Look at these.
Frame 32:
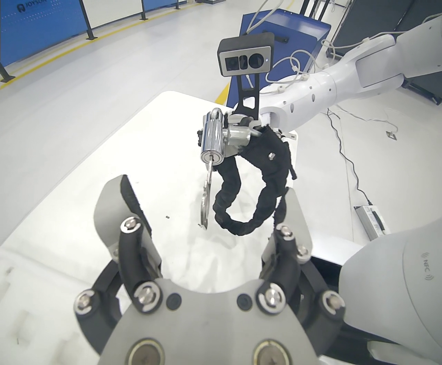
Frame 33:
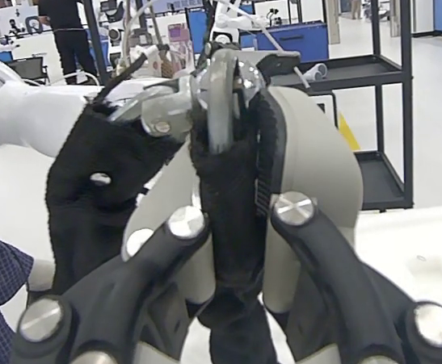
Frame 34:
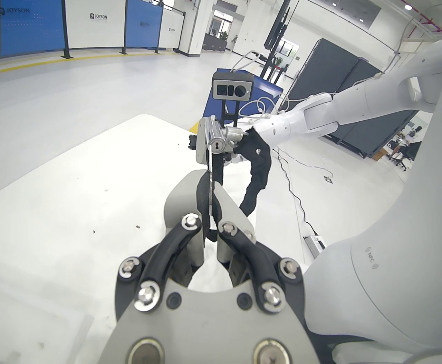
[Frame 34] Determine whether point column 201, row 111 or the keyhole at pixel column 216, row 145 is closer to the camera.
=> the keyhole at pixel column 216, row 145
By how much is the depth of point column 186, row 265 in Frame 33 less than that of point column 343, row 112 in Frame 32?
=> 74.3 in
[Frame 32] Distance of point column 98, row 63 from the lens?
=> approximately 80.0 in
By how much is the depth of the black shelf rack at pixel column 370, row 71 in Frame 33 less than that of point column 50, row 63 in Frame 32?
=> 38.9 in
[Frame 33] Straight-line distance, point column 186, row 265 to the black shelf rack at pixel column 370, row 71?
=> approximately 40.2 in
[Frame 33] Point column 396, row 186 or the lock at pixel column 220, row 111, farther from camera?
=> point column 396, row 186
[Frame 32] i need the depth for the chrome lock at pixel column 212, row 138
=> approximately 5.1 in
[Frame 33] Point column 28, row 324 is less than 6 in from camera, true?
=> yes
